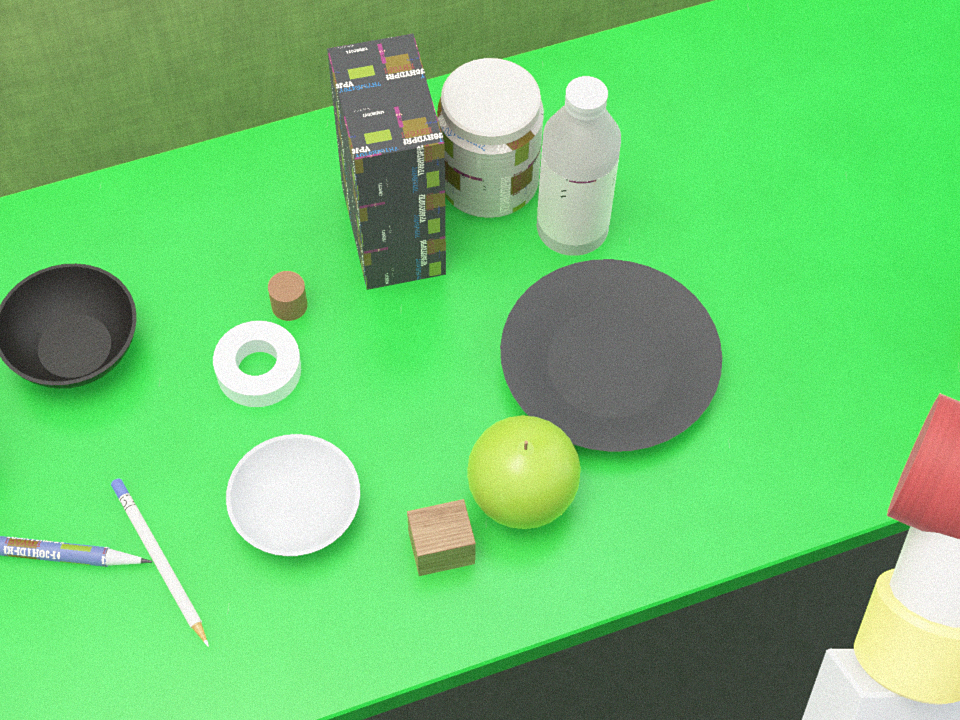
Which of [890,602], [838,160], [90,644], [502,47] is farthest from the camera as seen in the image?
[502,47]

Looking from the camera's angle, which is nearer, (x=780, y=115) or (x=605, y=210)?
(x=605, y=210)

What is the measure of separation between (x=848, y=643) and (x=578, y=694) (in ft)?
1.089

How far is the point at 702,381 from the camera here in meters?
1.219

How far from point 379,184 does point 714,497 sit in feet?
1.100

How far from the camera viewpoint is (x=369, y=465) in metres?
1.199

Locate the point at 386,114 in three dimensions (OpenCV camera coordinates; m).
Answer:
(-0.066, -0.174, 1.145)

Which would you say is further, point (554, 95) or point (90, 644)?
point (554, 95)

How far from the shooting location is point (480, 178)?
4.129 feet

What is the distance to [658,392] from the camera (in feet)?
4.027

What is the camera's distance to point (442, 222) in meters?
1.218

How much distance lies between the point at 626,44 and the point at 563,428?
15.37 inches

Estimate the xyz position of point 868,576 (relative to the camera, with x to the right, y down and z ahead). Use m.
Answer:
(0.476, 0.265, 1.977)

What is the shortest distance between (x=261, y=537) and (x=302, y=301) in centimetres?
19.6

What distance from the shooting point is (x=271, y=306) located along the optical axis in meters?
1.258

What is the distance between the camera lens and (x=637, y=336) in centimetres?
125.2

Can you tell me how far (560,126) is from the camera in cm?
118.4
